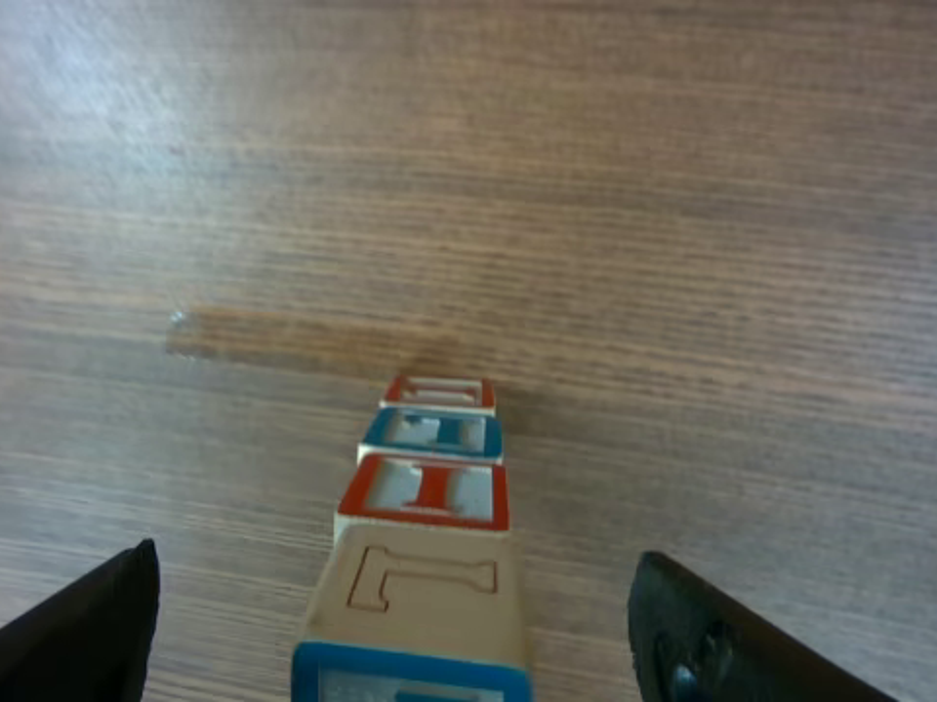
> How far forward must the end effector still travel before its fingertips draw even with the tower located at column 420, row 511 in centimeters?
1.6 centimetres
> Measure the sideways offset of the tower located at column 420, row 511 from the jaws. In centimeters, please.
0.5 centimetres to the right
